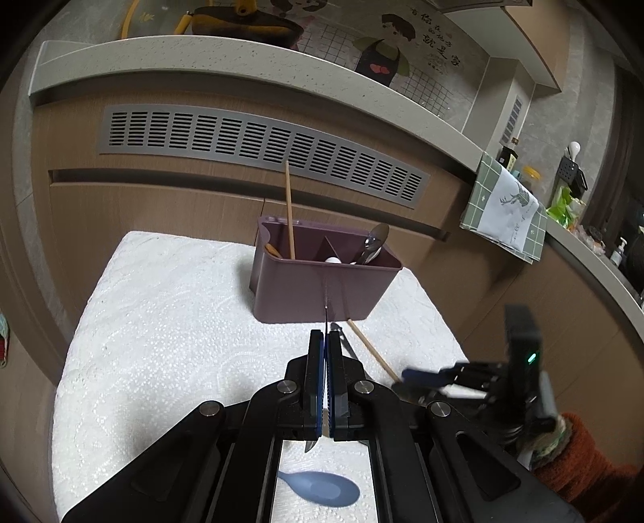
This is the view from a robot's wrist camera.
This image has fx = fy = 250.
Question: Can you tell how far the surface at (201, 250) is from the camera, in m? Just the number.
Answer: 0.365

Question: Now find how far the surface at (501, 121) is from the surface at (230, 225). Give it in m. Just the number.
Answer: 1.183

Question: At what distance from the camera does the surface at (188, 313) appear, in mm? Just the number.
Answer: 270

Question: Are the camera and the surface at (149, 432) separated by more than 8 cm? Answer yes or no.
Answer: yes

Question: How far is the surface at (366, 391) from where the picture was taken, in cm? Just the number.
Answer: 7.6

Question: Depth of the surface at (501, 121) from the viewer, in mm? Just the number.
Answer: 738

